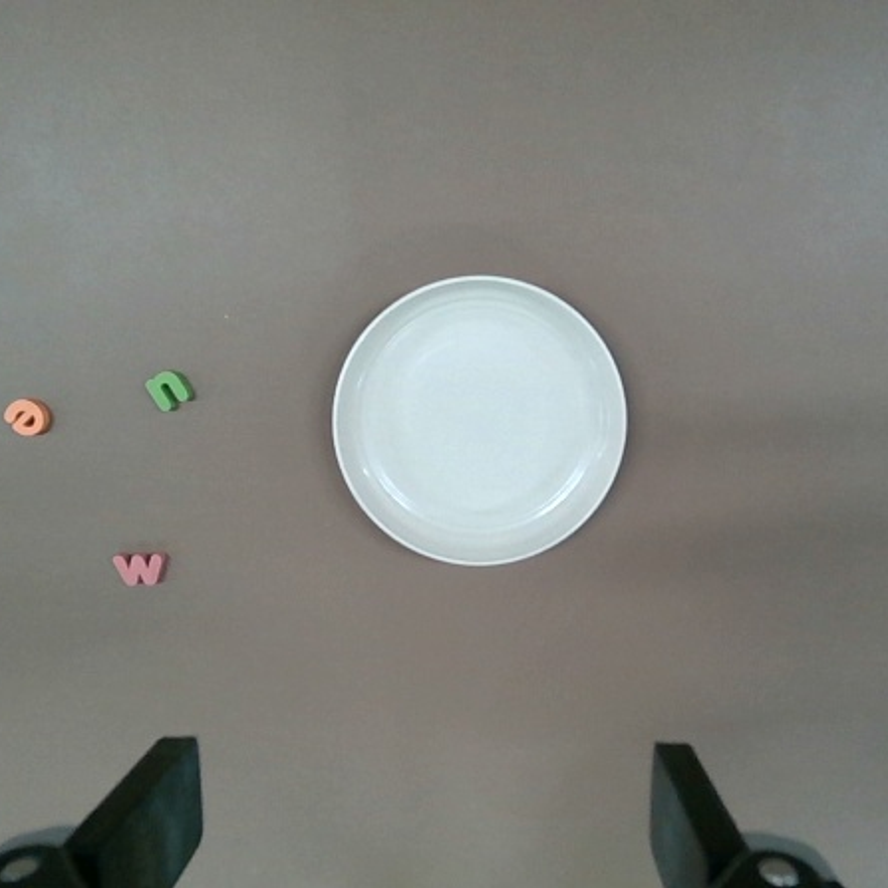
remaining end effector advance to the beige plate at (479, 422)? 382 millimetres
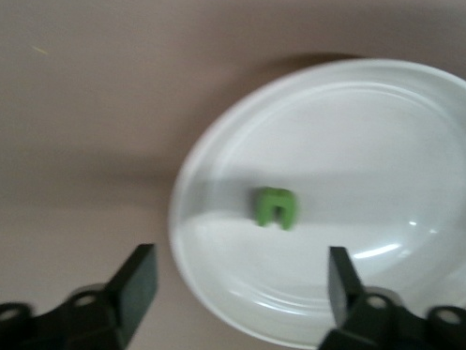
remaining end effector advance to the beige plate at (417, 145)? 42 millimetres
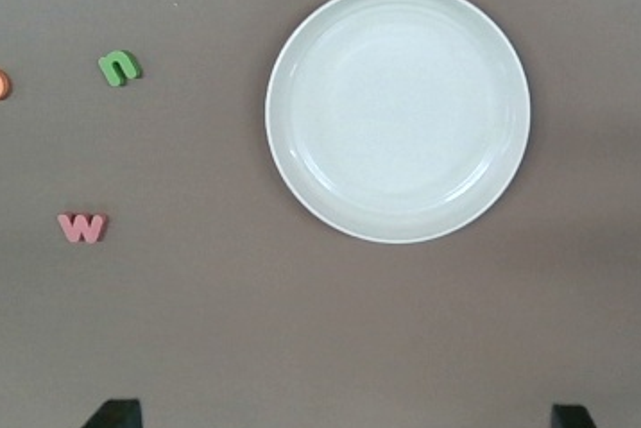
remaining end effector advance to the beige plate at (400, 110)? 382 millimetres
